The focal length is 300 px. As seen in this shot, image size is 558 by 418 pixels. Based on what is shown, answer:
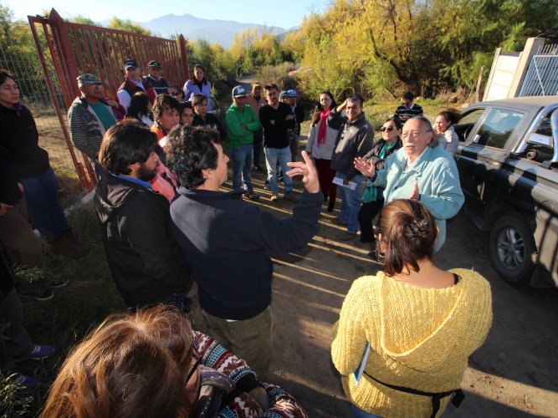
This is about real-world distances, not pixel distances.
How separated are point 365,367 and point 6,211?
2.83m

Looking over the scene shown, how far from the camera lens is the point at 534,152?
129 inches

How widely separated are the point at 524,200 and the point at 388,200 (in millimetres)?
1485

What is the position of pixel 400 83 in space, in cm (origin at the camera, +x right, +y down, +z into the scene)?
(631, -656, 1556)

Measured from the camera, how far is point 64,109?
4.48 metres

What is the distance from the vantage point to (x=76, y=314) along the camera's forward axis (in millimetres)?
2871

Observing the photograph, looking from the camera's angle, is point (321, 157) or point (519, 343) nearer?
point (519, 343)

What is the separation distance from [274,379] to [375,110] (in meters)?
13.3

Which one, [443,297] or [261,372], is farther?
[261,372]

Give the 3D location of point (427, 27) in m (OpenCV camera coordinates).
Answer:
(6.85, -8.39, 13.78)

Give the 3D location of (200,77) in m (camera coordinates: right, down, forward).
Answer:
(-1.82, -3.05, 6.84)

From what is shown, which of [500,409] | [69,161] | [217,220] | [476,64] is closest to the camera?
[217,220]

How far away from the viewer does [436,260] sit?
4.03m

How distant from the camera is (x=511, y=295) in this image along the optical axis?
3342 mm

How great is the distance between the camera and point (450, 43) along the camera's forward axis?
13.6 meters

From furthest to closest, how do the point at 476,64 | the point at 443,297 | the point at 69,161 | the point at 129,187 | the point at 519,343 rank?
the point at 476,64
the point at 69,161
the point at 519,343
the point at 129,187
the point at 443,297

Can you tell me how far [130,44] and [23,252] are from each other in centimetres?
518

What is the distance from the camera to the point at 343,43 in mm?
16265

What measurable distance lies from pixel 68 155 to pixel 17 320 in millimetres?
3349

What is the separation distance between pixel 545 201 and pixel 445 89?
13572 mm

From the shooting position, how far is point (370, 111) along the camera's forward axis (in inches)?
529

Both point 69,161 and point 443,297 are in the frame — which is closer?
point 443,297

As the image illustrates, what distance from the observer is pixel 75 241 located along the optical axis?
12.4 feet
